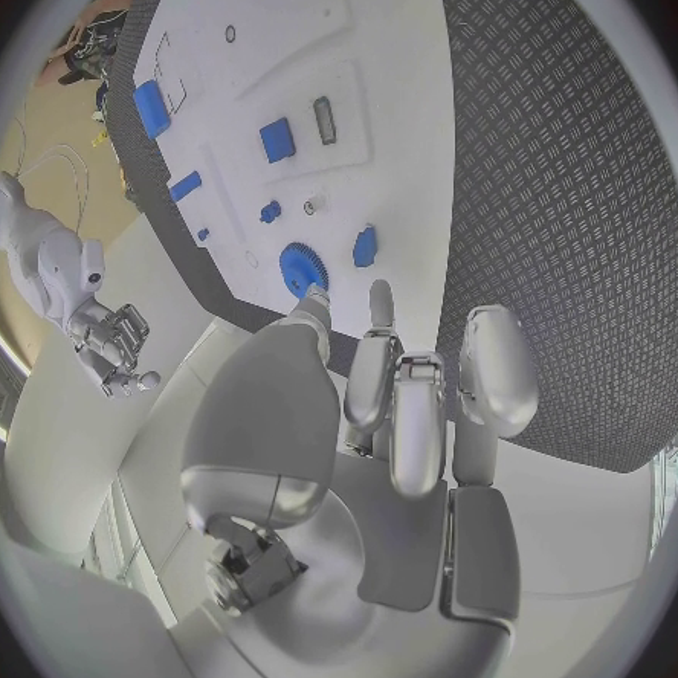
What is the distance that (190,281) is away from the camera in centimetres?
52.3

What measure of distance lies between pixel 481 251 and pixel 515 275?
29 mm

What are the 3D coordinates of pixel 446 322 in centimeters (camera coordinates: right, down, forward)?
(9.6, -1.1, 17.0)

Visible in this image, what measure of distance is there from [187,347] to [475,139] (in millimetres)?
1731

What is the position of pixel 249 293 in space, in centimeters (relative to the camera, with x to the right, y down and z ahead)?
(-15.7, -6.3, 34.1)

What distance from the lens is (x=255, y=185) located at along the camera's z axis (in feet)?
0.553

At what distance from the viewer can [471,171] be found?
91mm

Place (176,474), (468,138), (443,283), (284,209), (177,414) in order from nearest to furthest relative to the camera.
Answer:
(468,138) < (443,283) < (284,209) < (176,474) < (177,414)

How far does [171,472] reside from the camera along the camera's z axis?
3.048 ft

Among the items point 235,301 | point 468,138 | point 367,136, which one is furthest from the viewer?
point 235,301

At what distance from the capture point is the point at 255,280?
0.294 meters

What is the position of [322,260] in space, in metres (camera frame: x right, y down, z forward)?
(-0.016, -0.061, 0.196)

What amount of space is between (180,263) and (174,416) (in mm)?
1178

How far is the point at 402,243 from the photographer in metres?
0.140

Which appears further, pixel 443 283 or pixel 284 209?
pixel 284 209

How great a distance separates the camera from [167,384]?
1.357m

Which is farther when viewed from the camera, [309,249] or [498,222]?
[309,249]

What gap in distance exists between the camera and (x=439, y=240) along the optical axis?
0.124m

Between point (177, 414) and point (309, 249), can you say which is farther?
point (177, 414)

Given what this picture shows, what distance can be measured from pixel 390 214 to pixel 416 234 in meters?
0.021

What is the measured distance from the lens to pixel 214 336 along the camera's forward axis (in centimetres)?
152.3

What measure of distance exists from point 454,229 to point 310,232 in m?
0.121

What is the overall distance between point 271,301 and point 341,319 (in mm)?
134
